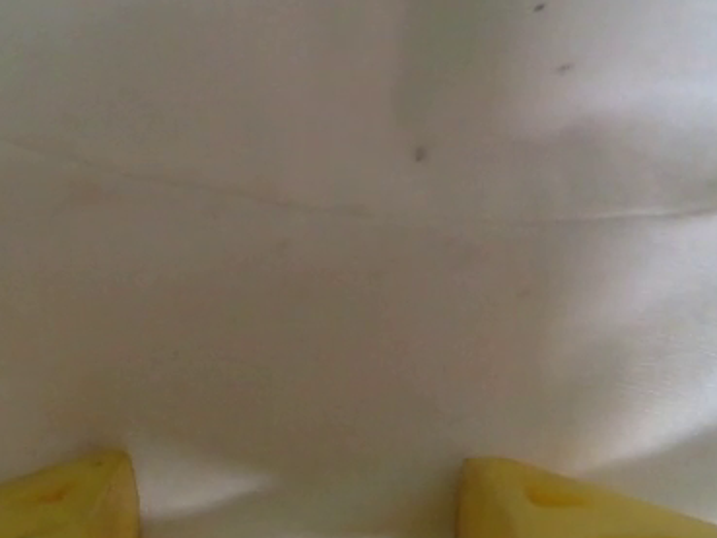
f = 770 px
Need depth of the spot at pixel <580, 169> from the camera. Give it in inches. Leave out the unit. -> 4.1
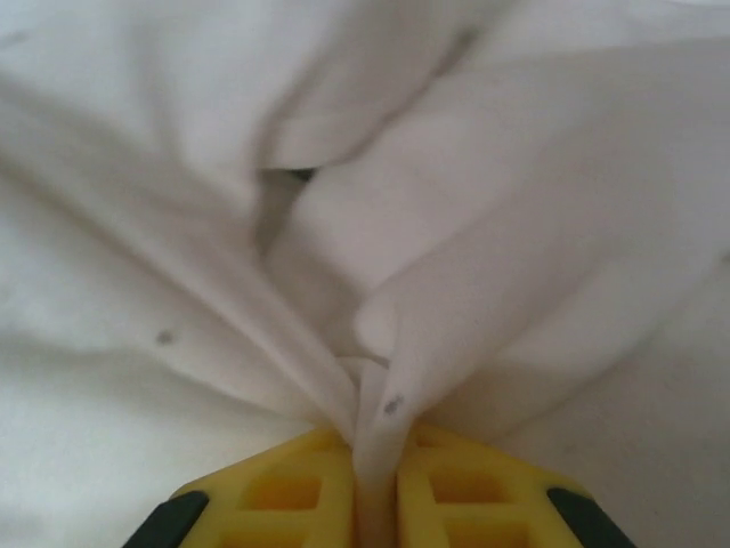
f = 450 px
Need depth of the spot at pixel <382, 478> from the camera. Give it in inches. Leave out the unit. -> 2.9
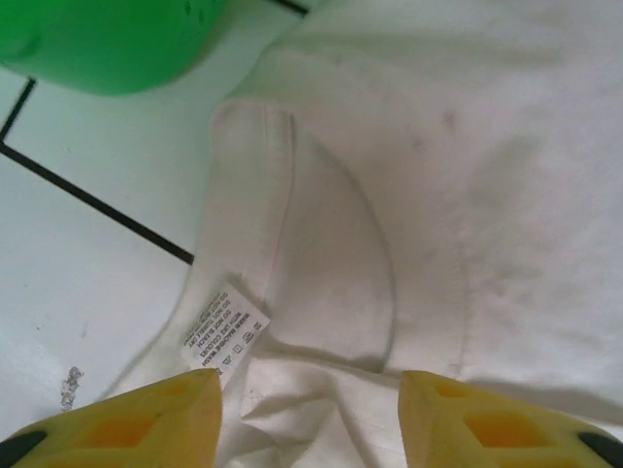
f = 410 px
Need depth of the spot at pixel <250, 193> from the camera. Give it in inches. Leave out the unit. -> 5.8
